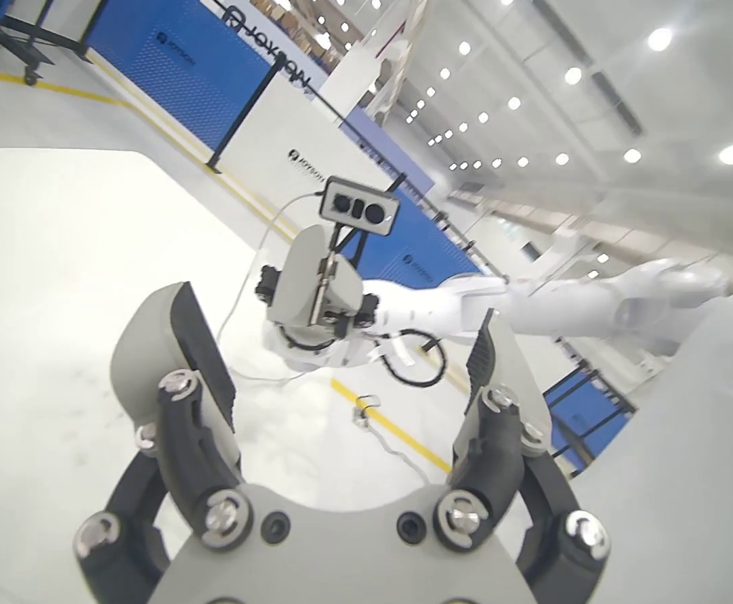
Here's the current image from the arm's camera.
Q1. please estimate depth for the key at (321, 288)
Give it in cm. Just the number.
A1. 16

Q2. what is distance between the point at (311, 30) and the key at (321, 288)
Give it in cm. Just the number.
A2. 704

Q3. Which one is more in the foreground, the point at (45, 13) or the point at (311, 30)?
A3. point at (45, 13)

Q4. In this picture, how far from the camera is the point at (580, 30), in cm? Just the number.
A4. 347

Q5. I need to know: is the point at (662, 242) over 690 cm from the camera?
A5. no

